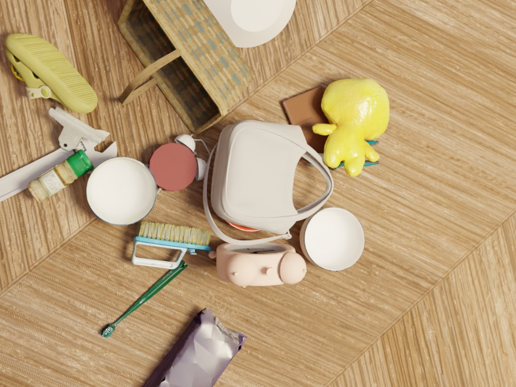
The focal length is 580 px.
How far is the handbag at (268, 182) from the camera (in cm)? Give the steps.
Endpoints: (203, 183), (334, 183)
Actual span ≈ 22.5 cm
Span in the image = 334 − 203 = 131 px
Distance = focal length × actual span / span in the image = 580 × 22.5 / 131 = 99.6 cm
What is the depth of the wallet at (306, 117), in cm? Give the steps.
Endpoints: (319, 86), (319, 153)
Actual span ≈ 12.5 cm
Span in the image = 153 − 86 = 67 px
Distance = focal length × actual span / span in the image = 580 × 12.5 / 67 = 108.2 cm
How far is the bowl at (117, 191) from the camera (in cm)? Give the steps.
Endpoints: (85, 190), (157, 190)
Actual span ≈ 12.3 cm
Span in the image = 157 − 85 = 72 px
Distance = focal length × actual span / span in the image = 580 × 12.3 / 72 = 99.1 cm
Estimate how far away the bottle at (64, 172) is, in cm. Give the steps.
Endpoints: (31, 195), (88, 157)
Actual span ≈ 11.4 cm
Span in the image = √((88 − 31)² + (195 − 157)²) = 69 px
Distance = focal length × actual span / span in the image = 580 × 11.4 / 69 = 95.8 cm
